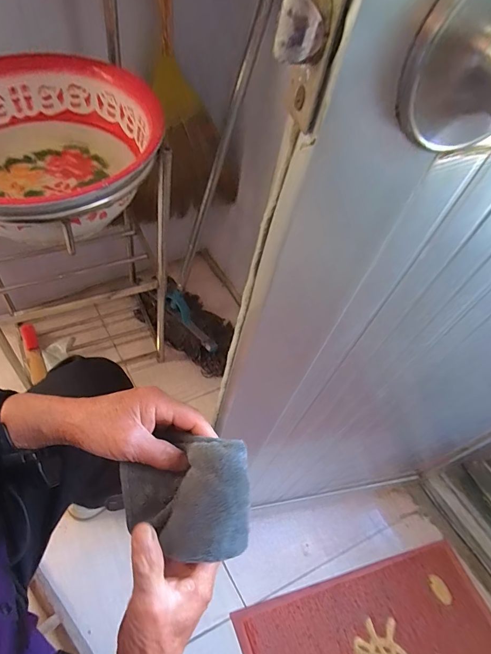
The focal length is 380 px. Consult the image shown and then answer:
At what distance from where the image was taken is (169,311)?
113.3 cm

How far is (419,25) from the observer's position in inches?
6.30

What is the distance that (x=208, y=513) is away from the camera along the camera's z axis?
0.901 feet

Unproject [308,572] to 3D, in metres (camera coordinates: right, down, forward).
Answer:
(0.133, 0.564, 0.799)

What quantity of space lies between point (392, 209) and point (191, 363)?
911 millimetres

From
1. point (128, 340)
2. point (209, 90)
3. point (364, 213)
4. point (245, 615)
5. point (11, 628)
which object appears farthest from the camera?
point (128, 340)

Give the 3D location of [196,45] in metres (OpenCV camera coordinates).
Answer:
(-0.129, -0.554, 0.925)

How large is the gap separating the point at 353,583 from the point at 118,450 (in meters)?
0.764

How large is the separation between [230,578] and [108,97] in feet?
3.221

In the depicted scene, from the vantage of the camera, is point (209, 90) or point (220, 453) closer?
point (220, 453)

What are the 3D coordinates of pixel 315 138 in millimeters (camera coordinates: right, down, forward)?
(22, -69, 178)

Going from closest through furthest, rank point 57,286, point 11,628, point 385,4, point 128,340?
point 385,4
point 11,628
point 57,286
point 128,340

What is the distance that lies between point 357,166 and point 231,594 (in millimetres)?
854

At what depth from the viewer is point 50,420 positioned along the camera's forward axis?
307 millimetres

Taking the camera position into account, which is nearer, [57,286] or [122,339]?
[57,286]

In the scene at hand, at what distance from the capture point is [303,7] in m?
0.161

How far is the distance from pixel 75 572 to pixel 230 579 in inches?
13.75

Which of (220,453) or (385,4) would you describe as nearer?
(385,4)

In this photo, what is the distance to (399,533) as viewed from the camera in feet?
2.941

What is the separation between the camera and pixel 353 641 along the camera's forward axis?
0.721 metres

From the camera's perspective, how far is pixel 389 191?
21.1 centimetres

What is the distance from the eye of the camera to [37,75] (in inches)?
27.98

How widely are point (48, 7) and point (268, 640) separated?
1240 millimetres
